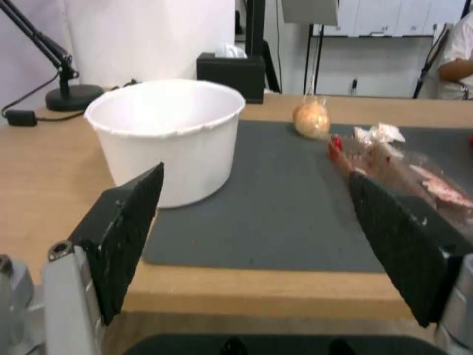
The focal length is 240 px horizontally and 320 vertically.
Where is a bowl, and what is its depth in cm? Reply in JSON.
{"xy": [167, 133], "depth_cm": 27.3}
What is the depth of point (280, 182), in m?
0.387
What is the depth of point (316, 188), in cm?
37.6
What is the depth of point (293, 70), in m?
2.942
